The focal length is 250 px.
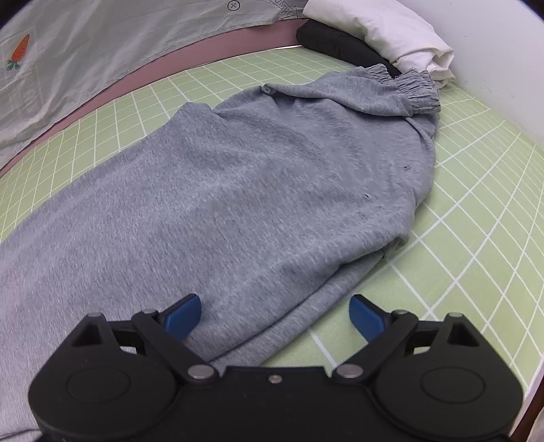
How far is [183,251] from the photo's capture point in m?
0.17

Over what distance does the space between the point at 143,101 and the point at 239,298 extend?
1.264 feet

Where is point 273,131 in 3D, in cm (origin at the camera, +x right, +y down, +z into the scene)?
(-0.5, -10.4, 23.7)

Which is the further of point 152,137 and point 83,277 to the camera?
point 152,137

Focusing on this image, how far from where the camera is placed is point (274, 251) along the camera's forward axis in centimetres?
17.2

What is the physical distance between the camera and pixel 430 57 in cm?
30.1

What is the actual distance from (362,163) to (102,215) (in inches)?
9.34

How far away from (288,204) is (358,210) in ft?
0.18

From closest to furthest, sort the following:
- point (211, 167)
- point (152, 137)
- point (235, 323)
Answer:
1. point (235, 323)
2. point (211, 167)
3. point (152, 137)

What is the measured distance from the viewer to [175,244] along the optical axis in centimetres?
17.0

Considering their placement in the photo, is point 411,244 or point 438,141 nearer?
point 411,244

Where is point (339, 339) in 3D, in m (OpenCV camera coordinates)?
(0.038, 0.063, 0.144)

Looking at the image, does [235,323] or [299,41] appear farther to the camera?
[299,41]

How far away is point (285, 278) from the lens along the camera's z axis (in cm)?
15.6

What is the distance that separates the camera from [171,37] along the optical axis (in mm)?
359

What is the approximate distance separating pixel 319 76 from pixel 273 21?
0.775 feet

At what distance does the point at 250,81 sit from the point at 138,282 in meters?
0.35

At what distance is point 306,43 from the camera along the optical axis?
1.501 feet

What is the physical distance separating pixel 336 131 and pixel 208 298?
20.3 centimetres

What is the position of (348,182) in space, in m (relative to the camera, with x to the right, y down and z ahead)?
(0.059, -0.045, 0.202)

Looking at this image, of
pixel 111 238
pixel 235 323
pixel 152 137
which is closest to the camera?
pixel 235 323

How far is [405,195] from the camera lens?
17.9 centimetres

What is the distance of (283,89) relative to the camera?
27.0 centimetres
